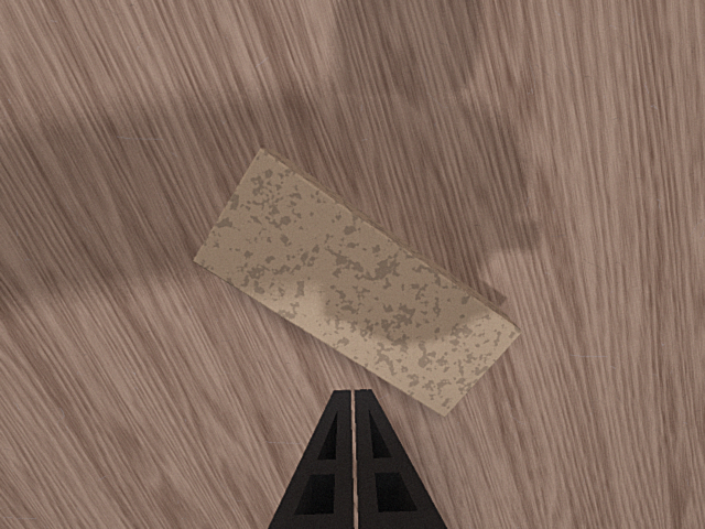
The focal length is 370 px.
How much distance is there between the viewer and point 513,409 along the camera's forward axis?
0.191m

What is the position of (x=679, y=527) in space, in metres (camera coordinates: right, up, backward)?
(0.190, -0.153, -0.213)

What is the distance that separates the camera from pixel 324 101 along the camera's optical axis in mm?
149

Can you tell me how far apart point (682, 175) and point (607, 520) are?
194 millimetres

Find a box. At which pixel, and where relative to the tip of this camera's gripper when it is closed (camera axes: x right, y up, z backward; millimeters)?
(354, 284), offset (0, 32, -44)

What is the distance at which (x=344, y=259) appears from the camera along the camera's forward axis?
0.460ft

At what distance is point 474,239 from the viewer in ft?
0.543

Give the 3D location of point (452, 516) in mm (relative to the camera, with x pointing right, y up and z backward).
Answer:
(57, -145, -211)

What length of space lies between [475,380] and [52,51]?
0.216 m

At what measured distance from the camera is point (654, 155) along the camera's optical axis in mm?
155

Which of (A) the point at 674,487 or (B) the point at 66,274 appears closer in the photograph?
(B) the point at 66,274

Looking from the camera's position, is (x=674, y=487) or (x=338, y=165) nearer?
(x=338, y=165)

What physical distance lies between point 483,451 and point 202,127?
212 mm

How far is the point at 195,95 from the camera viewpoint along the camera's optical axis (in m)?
0.149

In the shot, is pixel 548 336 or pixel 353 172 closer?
pixel 353 172

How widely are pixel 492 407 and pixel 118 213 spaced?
0.203m

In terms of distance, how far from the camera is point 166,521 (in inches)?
8.32

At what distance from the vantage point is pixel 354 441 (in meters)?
0.196
